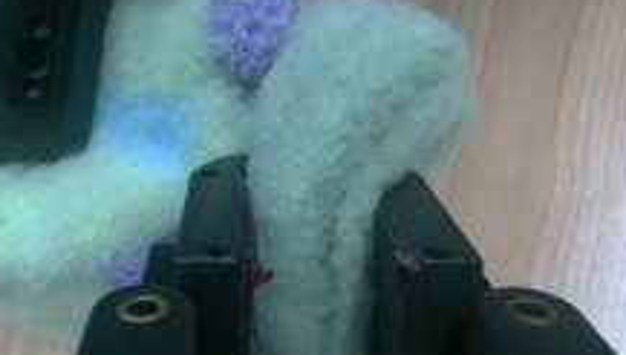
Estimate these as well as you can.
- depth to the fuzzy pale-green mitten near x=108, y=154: 9.6 centimetres
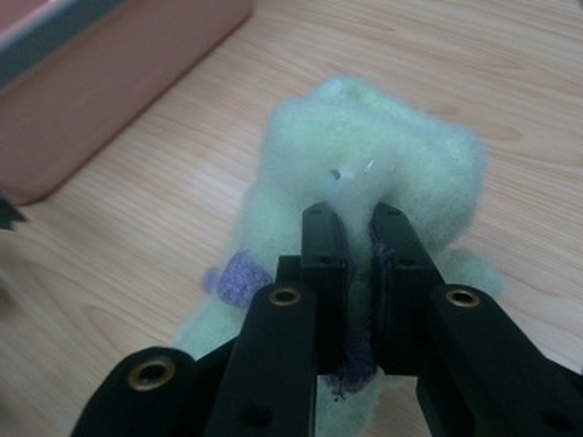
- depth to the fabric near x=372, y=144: 9.4 centimetres
